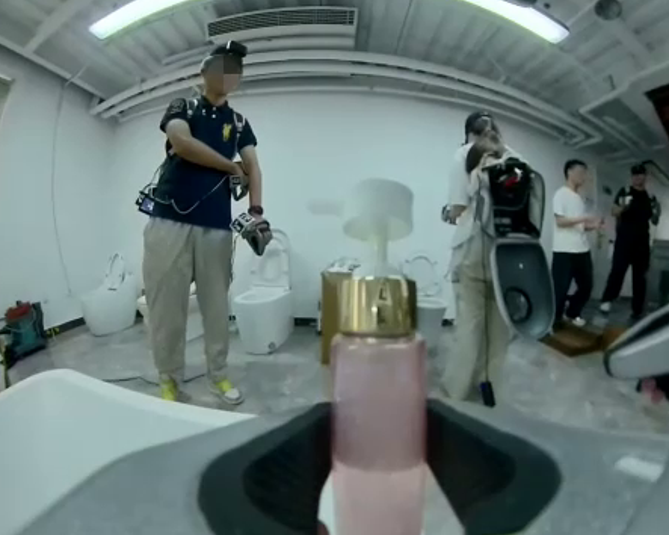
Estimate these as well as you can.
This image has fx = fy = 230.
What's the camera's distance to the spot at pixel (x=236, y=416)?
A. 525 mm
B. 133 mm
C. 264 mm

C

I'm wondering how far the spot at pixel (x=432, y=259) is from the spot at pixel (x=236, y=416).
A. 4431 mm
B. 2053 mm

B

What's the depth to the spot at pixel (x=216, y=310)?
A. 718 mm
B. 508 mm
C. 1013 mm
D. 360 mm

C

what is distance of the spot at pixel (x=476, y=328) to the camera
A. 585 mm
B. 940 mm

B

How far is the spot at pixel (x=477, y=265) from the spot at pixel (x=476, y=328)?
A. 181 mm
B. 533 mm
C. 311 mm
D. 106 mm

C

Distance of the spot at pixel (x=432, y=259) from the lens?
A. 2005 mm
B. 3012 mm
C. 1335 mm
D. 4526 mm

A

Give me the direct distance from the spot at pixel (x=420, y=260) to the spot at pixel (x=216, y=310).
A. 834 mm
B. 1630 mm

B

